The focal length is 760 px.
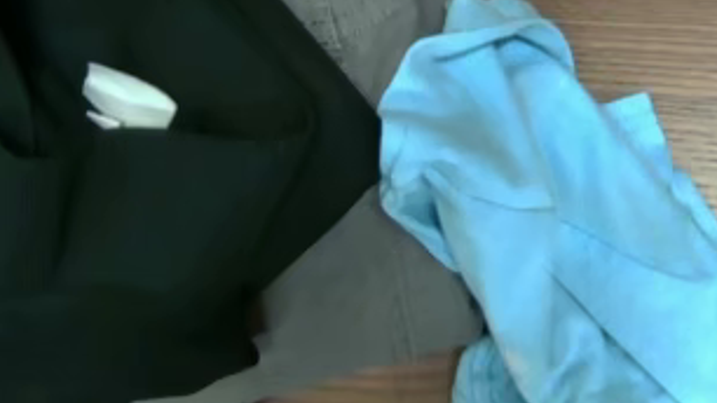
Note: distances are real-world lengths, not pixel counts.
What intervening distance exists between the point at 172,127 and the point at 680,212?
0.198m

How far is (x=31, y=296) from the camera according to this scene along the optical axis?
278mm

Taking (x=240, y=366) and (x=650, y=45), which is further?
(x=650, y=45)

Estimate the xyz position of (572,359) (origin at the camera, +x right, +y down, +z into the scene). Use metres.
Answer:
(0.087, 0.064, 0.298)

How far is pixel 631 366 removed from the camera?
29.7cm

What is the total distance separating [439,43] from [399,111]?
0.089 feet

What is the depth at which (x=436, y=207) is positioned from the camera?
266 mm

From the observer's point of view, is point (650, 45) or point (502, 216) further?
point (650, 45)

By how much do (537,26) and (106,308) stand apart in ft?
0.601

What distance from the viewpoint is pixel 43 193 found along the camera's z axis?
0.261 m

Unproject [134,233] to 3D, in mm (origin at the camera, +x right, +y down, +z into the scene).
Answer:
(-73, 11, 267)

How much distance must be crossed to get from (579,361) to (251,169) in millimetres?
150

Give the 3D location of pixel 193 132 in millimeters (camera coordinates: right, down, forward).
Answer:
(-53, -23, 263)

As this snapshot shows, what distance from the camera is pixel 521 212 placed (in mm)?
255

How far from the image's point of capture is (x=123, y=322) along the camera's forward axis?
0.905ft

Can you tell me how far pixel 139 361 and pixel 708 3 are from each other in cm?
27.0

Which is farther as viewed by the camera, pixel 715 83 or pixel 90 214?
pixel 715 83

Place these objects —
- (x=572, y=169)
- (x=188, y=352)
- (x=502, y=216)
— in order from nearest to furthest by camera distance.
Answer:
(x=502, y=216), (x=188, y=352), (x=572, y=169)

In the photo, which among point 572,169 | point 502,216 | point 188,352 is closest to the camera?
point 502,216

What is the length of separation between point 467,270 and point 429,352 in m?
0.055

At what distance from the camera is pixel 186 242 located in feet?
0.870

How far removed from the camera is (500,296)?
27.2cm

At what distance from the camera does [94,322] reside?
27.7 centimetres
